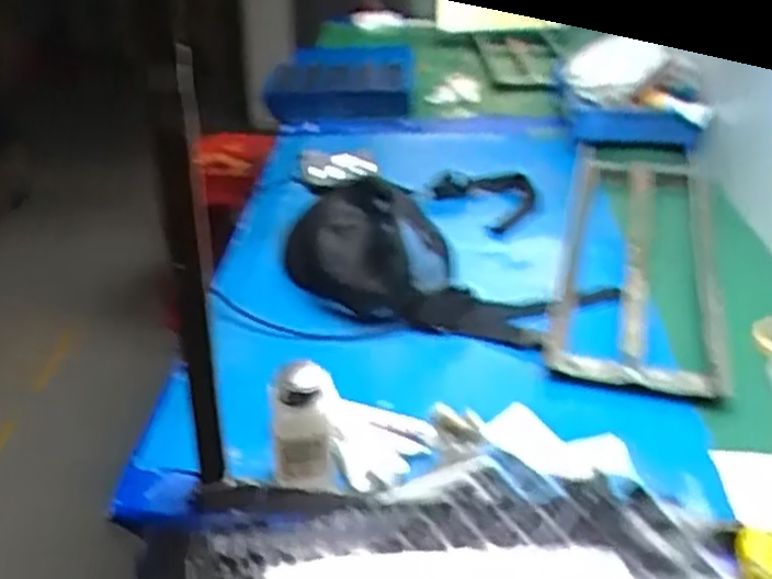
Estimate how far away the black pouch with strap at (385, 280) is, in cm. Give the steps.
Opposite edges: (301, 215), (542, 344)
True span ≈ 33.5 cm
Span in pixels = sqrt((542 - 301)^2 + (344 - 215)^2) = 273 px
Focal length ≈ 840 px
Distance from the camera = focal length * true span / span in pixels = 840 * 33.5 / 273 = 103.1 cm
